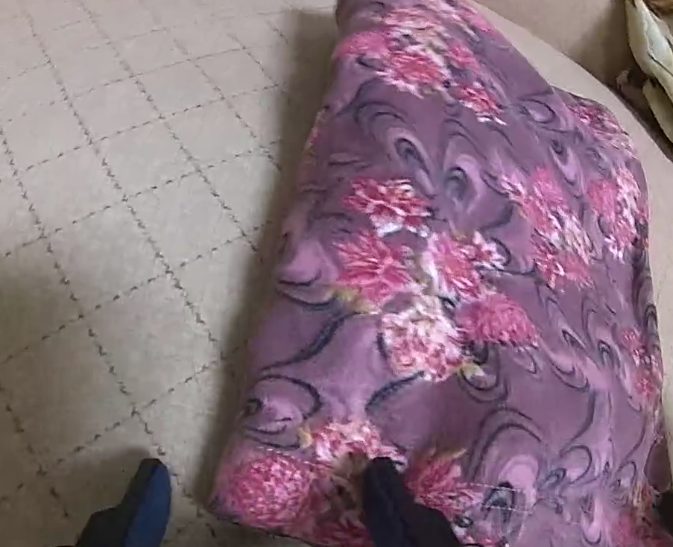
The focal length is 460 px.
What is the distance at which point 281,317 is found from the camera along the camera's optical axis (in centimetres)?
12.5

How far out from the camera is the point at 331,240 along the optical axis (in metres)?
0.138

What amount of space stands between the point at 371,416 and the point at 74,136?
14.6 cm

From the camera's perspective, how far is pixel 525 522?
113 millimetres

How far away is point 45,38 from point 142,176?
4.44 inches

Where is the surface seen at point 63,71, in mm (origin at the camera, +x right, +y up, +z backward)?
(-116, 97, -164)

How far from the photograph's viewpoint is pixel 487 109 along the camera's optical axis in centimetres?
19.0

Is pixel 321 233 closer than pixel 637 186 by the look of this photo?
Yes

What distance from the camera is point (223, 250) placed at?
0.151m

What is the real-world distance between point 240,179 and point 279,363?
0.082 metres

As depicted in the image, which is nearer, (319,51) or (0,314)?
(0,314)

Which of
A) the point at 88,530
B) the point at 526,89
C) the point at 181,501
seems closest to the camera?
the point at 88,530

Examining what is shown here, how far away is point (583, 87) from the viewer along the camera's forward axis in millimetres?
441

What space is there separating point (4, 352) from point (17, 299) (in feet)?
0.057

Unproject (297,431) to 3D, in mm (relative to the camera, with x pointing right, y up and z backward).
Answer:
(-9, -40, -110)

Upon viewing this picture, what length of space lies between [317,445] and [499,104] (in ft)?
0.569

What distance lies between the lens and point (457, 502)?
0.358 ft

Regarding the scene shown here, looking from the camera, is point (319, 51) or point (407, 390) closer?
point (407, 390)

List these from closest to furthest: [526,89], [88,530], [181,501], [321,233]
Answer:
[88,530] → [181,501] → [321,233] → [526,89]

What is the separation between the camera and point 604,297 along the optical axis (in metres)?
0.194

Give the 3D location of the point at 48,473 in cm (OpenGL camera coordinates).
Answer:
(-7.5, -5.1, -9.4)

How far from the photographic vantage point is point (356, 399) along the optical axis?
11.8 cm

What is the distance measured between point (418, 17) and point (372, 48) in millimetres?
41
